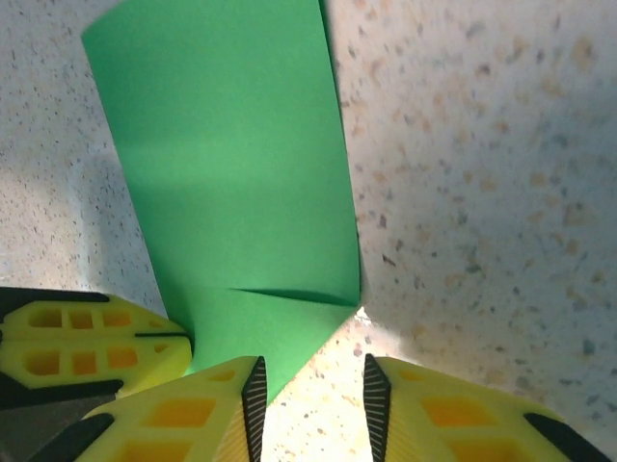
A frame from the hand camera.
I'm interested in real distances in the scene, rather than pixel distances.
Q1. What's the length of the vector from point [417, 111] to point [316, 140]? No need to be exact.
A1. The vector from point [417, 111] to point [316, 140] has a length of 29 mm.

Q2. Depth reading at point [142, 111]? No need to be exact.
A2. From where the picture was taken, point [142, 111] is about 149 mm away.

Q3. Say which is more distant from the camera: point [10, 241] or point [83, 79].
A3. Comparing point [10, 241] with point [83, 79], the object at greater depth is point [10, 241].

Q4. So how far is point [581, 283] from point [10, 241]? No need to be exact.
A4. distance from point [581, 283] to point [10, 241] is roughly 350 mm

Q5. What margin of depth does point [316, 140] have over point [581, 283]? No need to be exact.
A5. How much farther point [316, 140] is than point [581, 283] from the camera: 30 mm.

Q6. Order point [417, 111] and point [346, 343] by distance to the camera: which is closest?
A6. For point [417, 111] versus point [346, 343], closer to the camera is point [417, 111].

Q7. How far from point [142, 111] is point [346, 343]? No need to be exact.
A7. The vector from point [346, 343] to point [142, 111] has a length of 119 mm.

